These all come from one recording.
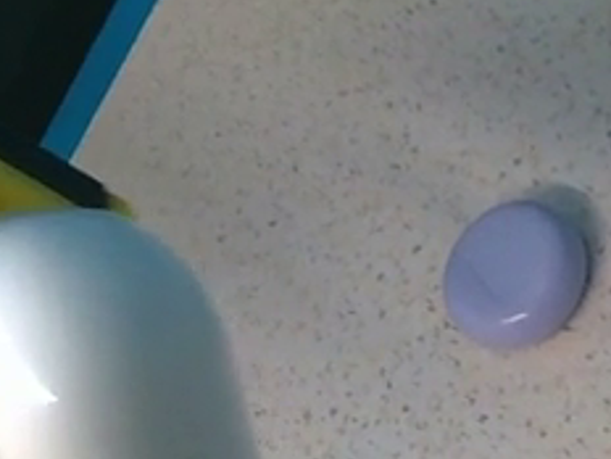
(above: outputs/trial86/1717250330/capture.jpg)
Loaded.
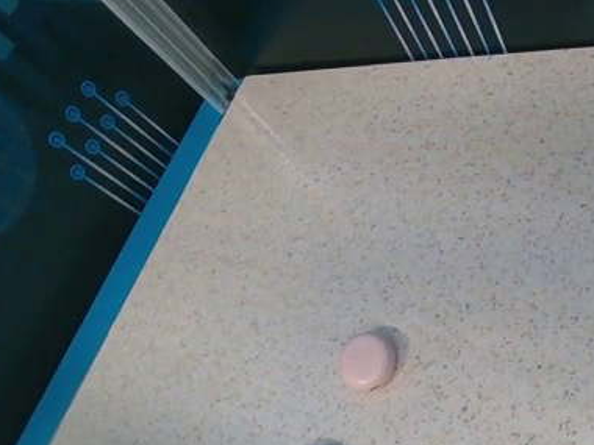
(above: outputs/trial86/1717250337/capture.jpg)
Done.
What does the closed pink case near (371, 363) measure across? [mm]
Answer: ~49 mm
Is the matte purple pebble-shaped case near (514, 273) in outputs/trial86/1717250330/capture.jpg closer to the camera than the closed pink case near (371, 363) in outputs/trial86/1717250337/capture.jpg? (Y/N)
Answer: Y
